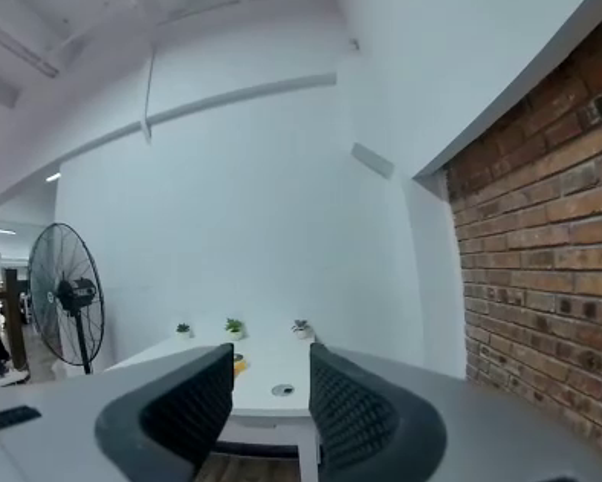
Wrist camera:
What depth does the camera see the point at [401, 273] at? Use cm.
=> 104.5
Compute the depth of the point at [364, 311] in camera coordinates. Use cm.
=> 105.5
distance camera the point at [86, 110]
Use cm.
=> 123.4
The point at [310, 141] closer than 200 cm to the lens? (Y/N)
=> Y.
Tell me how far into the scene the point at [405, 172] sits, measured from the camera. Use cm.
=> 96.0
Can you tell how far the point at [135, 55] is from the camera? Use cm.
=> 123.9
Estimate how far from the lens the point at [158, 256] is. Use cm.
=> 114.4
